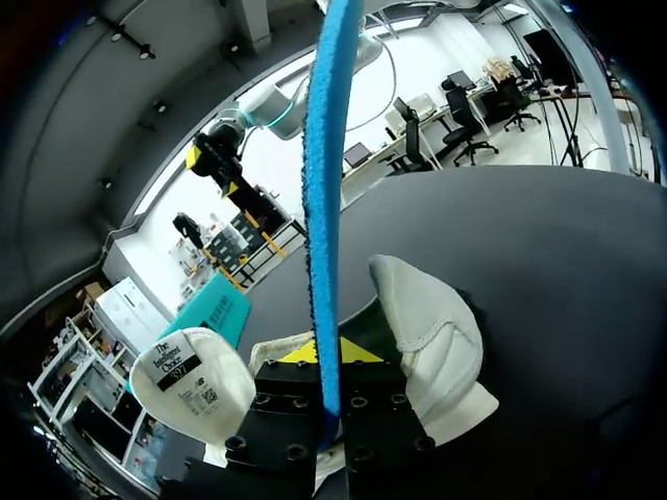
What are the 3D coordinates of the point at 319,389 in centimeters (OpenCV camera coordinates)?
(-0.4, 4.9, 7.1)

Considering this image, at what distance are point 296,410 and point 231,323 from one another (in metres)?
0.542

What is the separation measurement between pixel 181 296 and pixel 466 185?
12.826 feet

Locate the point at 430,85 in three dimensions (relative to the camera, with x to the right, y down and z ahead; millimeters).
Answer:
(1771, -3025, 2753)

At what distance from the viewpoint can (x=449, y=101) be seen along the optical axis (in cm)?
214.2

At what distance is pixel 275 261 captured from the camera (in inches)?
126.69

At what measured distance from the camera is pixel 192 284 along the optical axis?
3.091 metres

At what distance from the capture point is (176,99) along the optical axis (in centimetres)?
196.0

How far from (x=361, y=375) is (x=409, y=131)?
247.8 centimetres

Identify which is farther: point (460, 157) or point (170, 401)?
point (460, 157)

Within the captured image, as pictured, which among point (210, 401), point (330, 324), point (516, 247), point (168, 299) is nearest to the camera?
point (330, 324)

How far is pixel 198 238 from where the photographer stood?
2313 mm

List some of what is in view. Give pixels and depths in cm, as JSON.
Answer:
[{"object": "insole", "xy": [323, 209], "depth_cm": 5.3}]

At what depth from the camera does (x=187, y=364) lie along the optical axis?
0.112 metres

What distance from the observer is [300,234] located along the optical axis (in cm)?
310.0

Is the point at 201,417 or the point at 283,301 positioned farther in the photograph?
the point at 283,301

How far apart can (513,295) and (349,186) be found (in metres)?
2.958

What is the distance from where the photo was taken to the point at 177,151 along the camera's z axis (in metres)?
2.282
